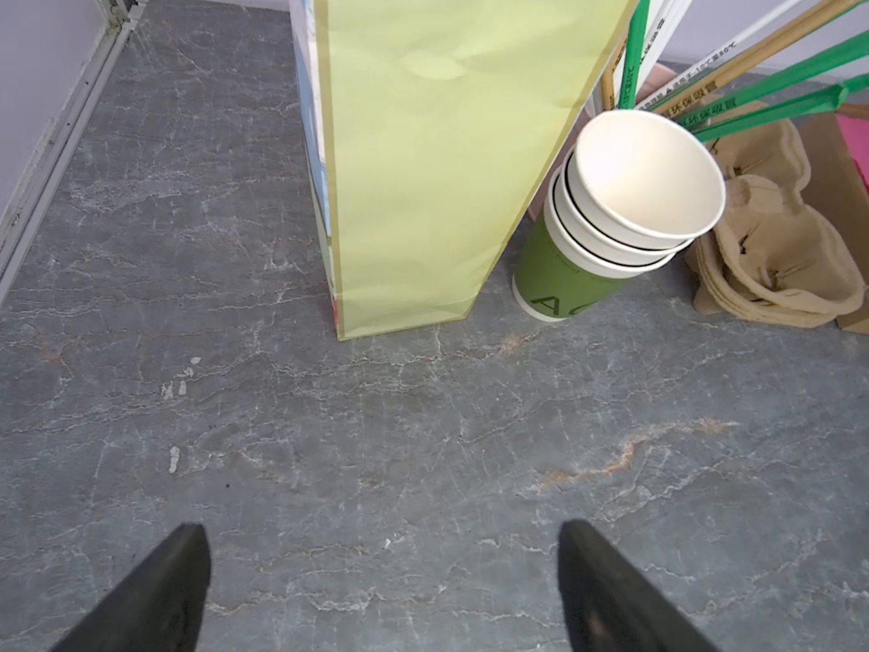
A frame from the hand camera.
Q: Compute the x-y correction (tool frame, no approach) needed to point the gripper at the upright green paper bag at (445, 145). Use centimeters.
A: 3 cm to the right, 6 cm up
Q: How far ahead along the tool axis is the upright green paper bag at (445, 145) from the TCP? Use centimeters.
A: 13 cm
